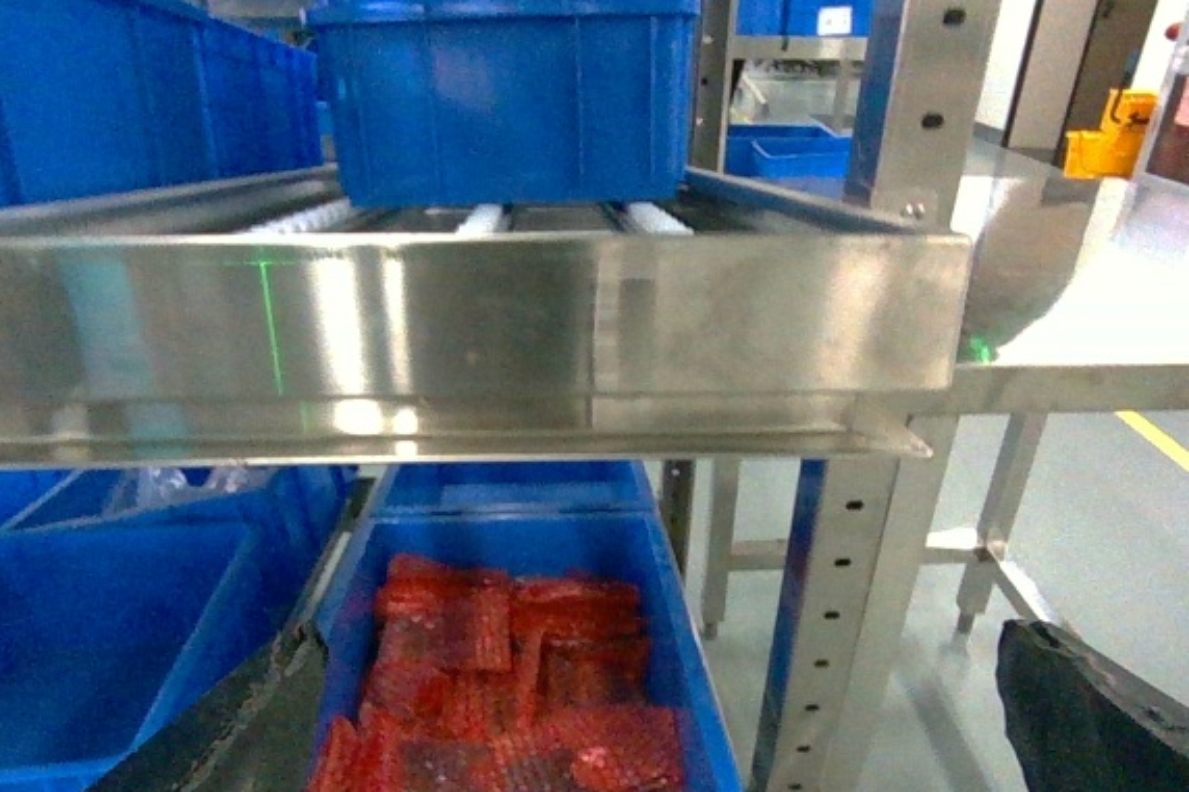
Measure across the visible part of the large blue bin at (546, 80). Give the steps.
Real size ≈ 32.5 cm
Edges: (329, 80), (689, 80)
Size in pixels = 689 - 329 = 360 px
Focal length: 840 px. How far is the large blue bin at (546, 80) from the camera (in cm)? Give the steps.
Depth = focal length * real size / size in pixels = 840 * 32.5 / 360 = 75.8 cm
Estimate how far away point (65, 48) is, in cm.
55.5
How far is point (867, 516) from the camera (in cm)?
58.1
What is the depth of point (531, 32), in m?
0.737
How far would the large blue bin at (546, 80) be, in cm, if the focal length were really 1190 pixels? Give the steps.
Depth = focal length * real size / size in pixels = 1190 * 32.5 / 360 = 107.4 cm
